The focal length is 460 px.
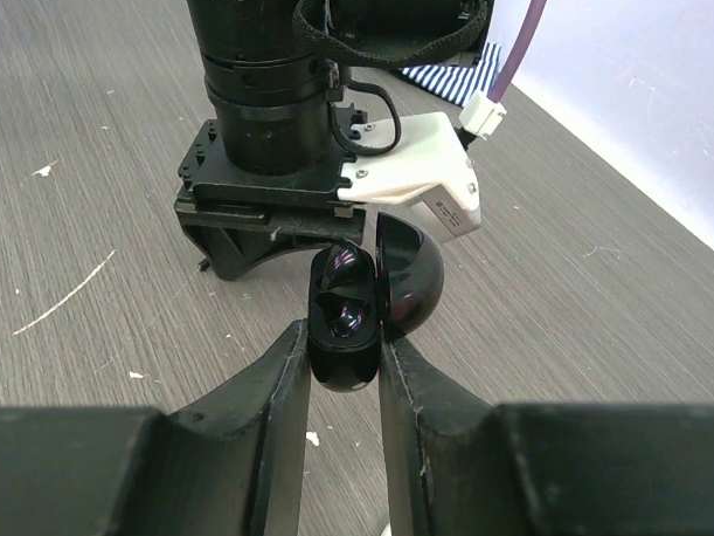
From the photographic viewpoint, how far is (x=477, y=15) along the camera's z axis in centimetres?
16.1

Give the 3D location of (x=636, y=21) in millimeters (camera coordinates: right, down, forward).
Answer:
(335, -295, 556)

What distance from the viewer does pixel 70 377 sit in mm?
246

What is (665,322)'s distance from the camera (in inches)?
16.15

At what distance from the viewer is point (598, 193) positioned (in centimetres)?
52.9

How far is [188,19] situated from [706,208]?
651 mm

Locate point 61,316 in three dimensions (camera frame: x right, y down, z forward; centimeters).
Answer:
(-17.6, 2.9, 26.8)

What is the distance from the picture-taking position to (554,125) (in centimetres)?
61.9

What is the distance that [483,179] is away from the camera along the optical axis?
0.48m

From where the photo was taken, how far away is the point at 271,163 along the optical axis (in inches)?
8.70

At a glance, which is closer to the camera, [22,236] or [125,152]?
[22,236]

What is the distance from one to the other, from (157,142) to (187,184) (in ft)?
0.64

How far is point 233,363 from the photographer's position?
0.28m

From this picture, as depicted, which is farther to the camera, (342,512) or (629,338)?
(629,338)

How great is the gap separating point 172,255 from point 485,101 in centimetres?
22.4

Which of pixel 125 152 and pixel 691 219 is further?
pixel 691 219

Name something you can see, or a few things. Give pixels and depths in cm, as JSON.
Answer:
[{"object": "black charging case", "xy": [342, 309], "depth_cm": 13.0}]

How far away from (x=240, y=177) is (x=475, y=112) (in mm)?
125
